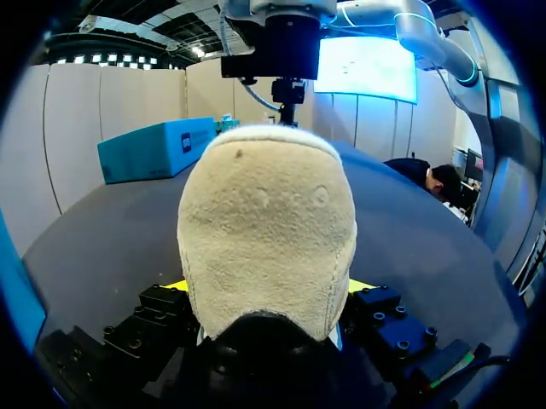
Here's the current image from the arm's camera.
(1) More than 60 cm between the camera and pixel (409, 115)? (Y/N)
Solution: Y
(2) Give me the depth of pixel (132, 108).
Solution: 150 cm
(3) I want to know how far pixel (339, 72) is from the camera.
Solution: 127 cm
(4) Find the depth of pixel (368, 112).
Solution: 165 cm
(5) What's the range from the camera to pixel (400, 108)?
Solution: 151 cm
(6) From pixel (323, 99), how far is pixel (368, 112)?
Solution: 54 cm
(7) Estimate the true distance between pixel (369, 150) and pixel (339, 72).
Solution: 99 cm
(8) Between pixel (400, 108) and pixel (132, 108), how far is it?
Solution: 331 cm
